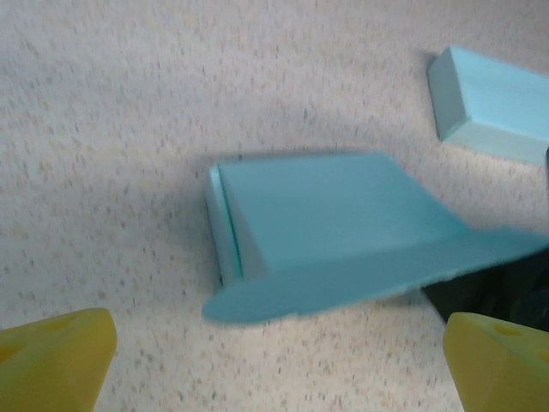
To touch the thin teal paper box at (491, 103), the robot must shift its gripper 9 in right, 0 in up and 12 in forward.
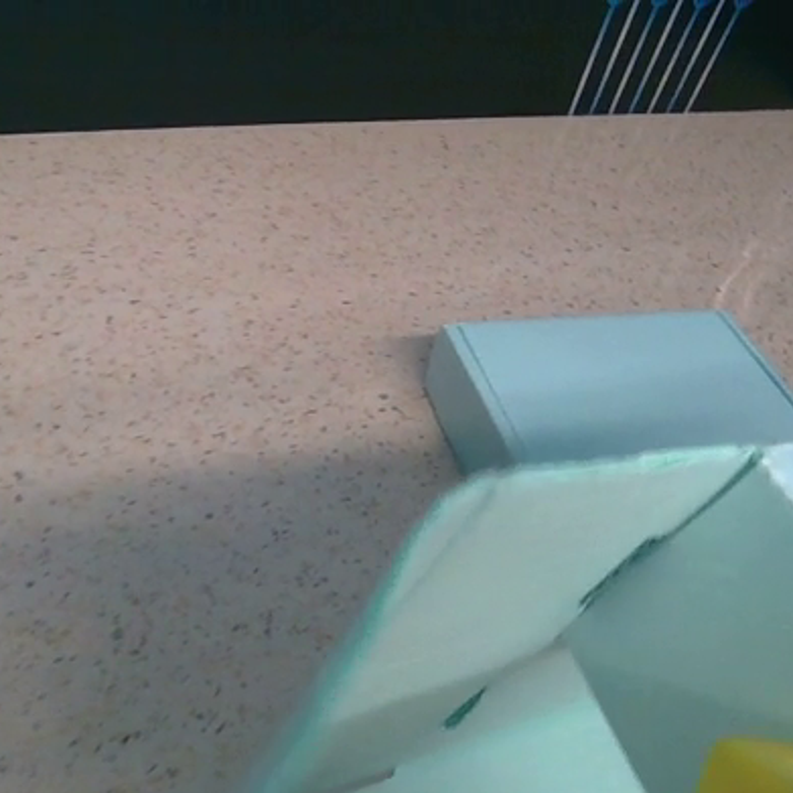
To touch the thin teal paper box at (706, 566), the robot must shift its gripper 2 in right, 1 in up and 1 in forward.
